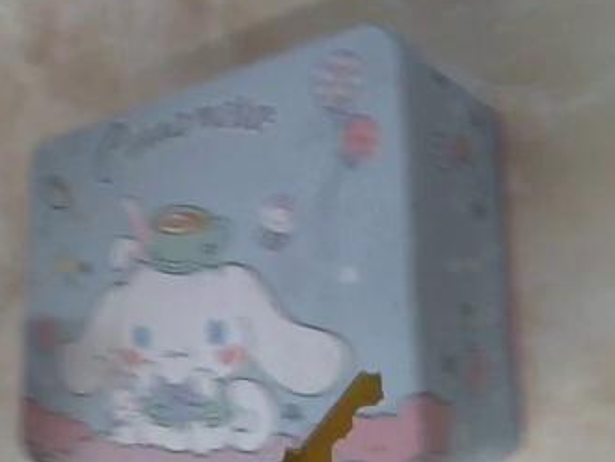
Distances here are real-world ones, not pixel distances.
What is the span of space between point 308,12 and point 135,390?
177mm

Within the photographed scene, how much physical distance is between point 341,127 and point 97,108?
0.234 meters

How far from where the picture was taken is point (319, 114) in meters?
0.210

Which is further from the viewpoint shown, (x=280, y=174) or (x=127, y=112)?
(x=127, y=112)

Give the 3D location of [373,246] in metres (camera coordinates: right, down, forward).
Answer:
(0.017, 0.004, 0.194)

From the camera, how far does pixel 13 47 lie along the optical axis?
0.463m

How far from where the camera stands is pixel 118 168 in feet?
0.856

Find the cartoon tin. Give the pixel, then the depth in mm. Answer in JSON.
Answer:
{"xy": [267, 263], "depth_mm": 215}

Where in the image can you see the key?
(332, 434)

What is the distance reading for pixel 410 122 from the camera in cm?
19.8

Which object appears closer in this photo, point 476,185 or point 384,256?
point 384,256

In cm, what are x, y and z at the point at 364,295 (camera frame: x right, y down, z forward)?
(1.5, 1.7, 19.4)

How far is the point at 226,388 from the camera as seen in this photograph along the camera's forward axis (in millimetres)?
218

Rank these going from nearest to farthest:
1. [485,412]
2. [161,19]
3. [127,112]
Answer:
[485,412] < [127,112] < [161,19]

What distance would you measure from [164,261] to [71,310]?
0.052 m

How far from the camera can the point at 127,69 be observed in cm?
38.9

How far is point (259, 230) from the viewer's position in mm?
218

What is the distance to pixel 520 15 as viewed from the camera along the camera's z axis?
0.856 ft

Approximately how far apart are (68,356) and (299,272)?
0.109 metres
